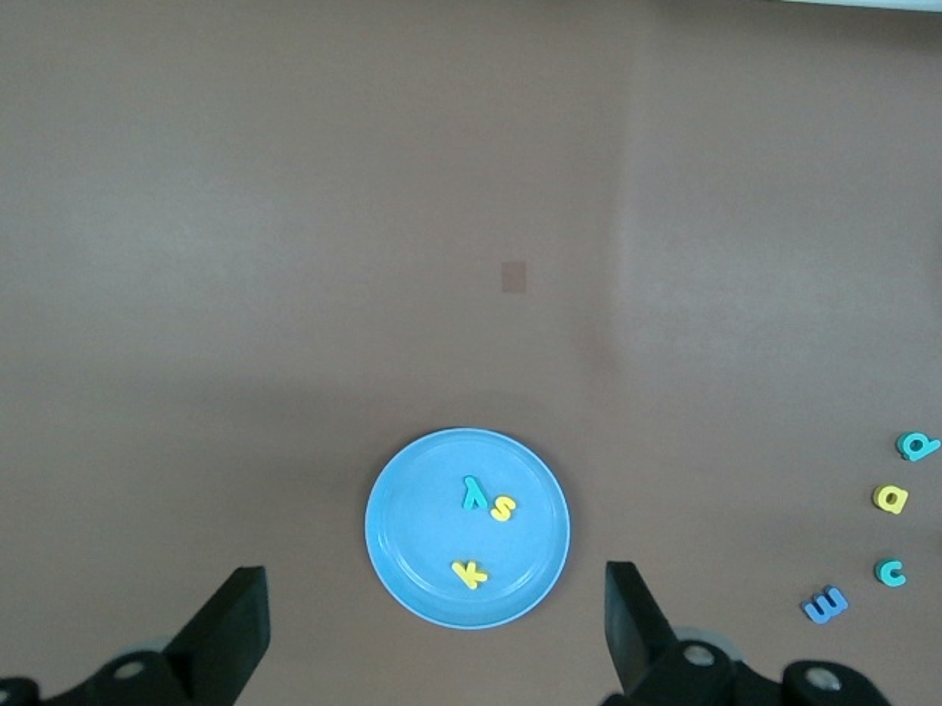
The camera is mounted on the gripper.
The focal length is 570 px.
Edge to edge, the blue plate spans 7.8in.
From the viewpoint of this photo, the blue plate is 22.3in away.
